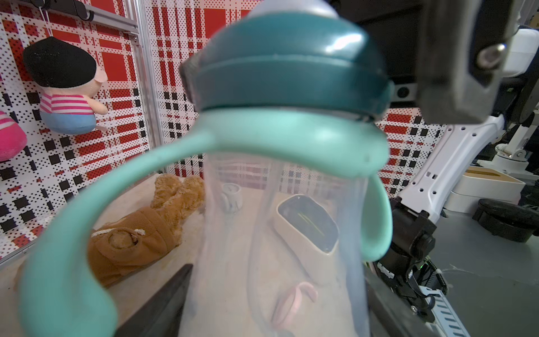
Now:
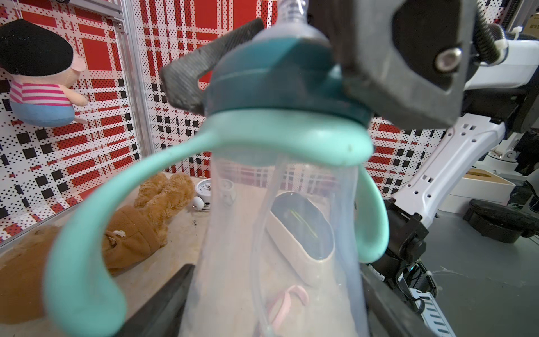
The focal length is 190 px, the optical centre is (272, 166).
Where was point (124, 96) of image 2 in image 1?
[138, 104]
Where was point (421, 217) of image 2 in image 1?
[428, 214]
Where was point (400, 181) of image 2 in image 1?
[407, 182]
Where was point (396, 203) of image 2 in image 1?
[402, 201]
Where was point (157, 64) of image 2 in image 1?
[169, 73]
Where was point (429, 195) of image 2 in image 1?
[434, 192]
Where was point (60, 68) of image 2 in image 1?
[85, 80]
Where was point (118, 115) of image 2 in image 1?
[132, 122]
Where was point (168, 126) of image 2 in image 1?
[179, 132]
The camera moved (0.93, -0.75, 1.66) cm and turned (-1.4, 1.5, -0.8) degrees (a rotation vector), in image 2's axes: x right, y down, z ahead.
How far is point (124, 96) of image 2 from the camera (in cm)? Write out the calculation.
Same point in image 1: (138, 104)
Lens distortion: small
Without the rotation = (138, 104) rotated by (1.4, -1.5, 0.8) degrees = (130, 96)
Disparity in x = 130 − 124 = 6 px, too small to triangulate
Depth by eye ≈ 62.6 cm
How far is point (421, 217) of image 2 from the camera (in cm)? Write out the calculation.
Same point in image 1: (428, 214)
Lens distortion: small
Without the rotation = (428, 214) rotated by (1.4, -1.5, 0.8) degrees = (418, 210)
Disparity in y = 210 − 217 = -7 px, too small to triangulate
Depth by eye ≈ 31.9 cm
